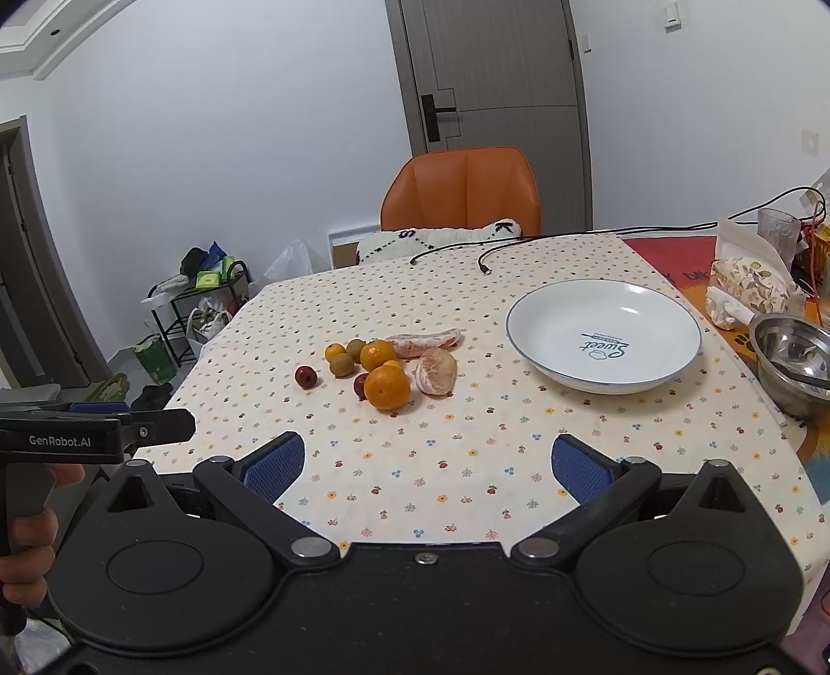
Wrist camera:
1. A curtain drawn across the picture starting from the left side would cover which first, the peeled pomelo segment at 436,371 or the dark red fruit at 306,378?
The dark red fruit.
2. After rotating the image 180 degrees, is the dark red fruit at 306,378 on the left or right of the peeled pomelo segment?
Right.
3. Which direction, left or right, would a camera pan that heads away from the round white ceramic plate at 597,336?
Left.
